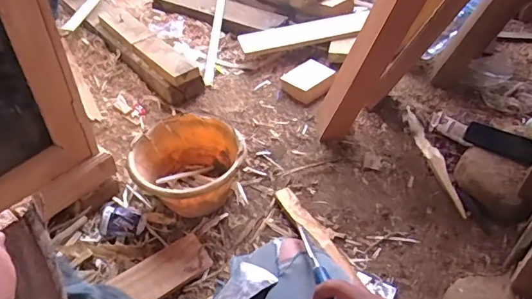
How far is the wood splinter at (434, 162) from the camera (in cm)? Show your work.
Edge pixels: (405, 112), (467, 216)
Real span ≈ 30.1 cm
Apparent span = sqrt((467 - 405)^2 + (216 - 112)^2) = 121 px
Focal length ≈ 460 px
Depth = focal length * real span / apparent span = 460 * 30.1 / 121 = 114.4 cm
